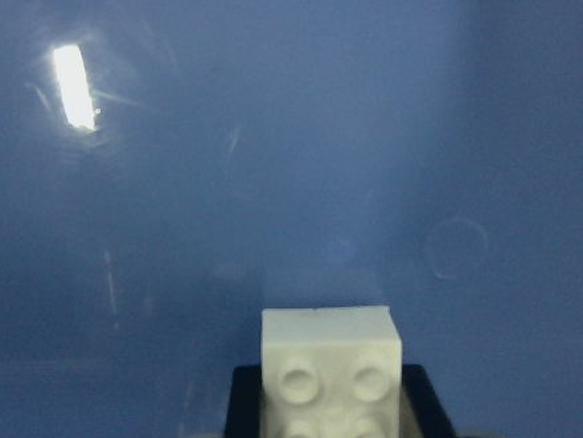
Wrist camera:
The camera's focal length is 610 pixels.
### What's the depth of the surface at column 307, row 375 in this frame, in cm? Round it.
Roughly 14 centimetres.

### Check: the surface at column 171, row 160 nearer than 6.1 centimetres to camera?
No.

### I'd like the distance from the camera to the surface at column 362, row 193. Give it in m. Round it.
Roughly 0.15 metres.

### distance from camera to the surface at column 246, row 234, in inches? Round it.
Roughly 6 inches.

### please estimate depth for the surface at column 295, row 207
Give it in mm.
Roughly 154 millimetres.

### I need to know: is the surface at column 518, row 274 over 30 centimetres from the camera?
No.

